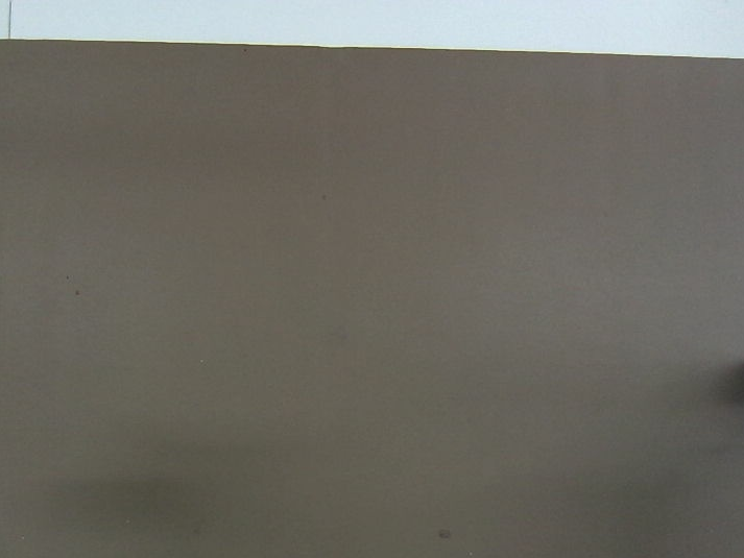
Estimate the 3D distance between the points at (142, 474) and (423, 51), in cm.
62.2
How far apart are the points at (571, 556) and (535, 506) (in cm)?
7.1
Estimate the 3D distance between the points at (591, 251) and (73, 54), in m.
0.684
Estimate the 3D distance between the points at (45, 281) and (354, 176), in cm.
39.6
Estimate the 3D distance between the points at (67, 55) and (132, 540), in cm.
59.9
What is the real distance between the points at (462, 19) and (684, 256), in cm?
40.3
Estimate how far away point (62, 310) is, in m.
0.854
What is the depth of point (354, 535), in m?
0.838
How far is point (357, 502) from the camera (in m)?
0.839
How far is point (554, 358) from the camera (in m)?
0.854
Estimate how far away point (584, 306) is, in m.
0.860
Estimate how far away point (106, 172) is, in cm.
87.6
